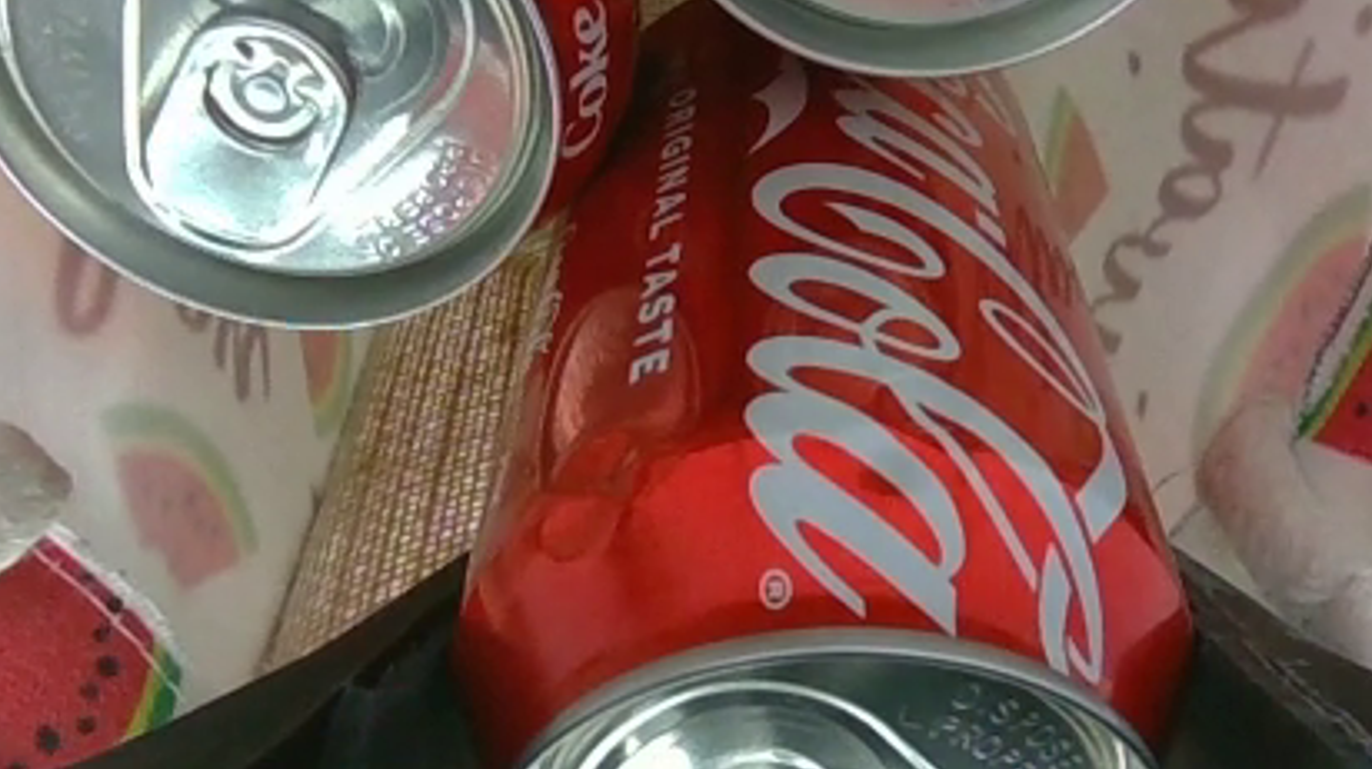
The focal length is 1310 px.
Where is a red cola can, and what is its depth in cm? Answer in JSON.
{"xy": [824, 644], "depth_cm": 8.8}
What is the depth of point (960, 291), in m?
0.114
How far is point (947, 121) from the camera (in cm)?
13.9
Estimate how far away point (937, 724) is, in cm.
9.5
